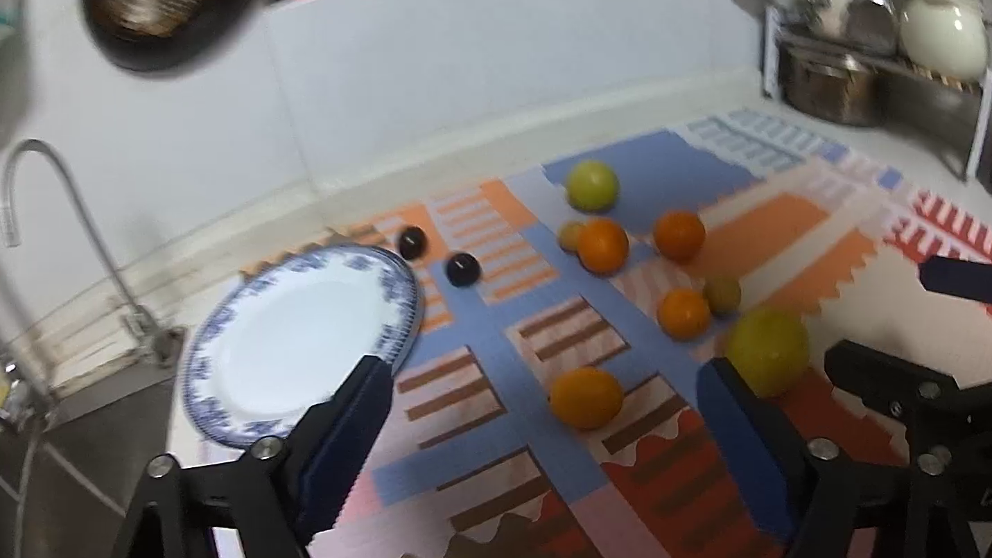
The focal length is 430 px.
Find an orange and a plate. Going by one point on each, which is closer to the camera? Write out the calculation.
Orange: at (681, 311), depth ≈ 24.4 cm
Plate: at (289, 336), depth ≈ 28.7 cm
Compare the depths: 24.4 < 28.7
Closer: orange
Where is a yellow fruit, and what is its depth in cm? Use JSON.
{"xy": [585, 398], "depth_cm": 20.3}
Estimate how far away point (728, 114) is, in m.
0.579
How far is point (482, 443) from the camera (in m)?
0.210
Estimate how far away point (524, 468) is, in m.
0.196
